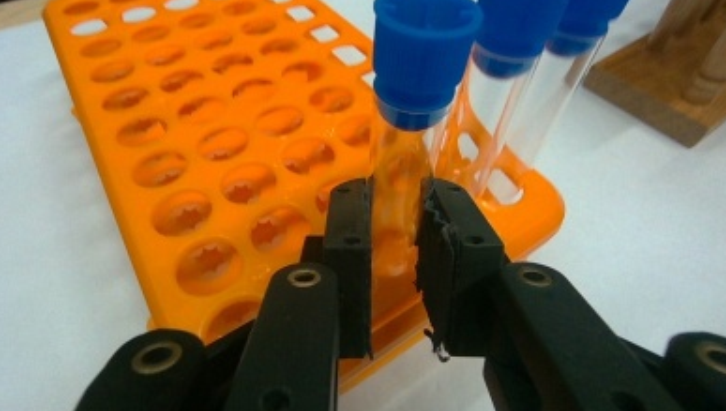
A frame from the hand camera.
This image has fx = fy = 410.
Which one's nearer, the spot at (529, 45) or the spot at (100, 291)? The spot at (529, 45)
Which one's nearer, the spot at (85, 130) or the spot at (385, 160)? The spot at (385, 160)
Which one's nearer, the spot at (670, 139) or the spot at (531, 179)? The spot at (531, 179)
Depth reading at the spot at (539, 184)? About 5.3 in
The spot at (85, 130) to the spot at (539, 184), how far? About 6.5 in
